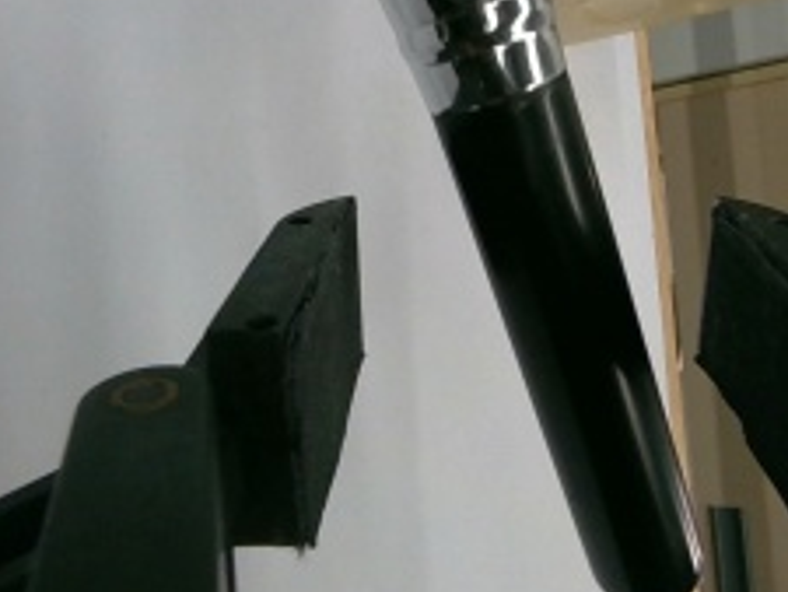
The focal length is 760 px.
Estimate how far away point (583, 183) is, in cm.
9.4
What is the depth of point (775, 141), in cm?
141.2
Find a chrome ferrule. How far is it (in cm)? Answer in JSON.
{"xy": [481, 47], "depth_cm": 8.5}
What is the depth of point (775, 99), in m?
1.42
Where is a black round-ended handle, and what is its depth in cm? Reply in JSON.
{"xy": [516, 141], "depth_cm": 8.9}
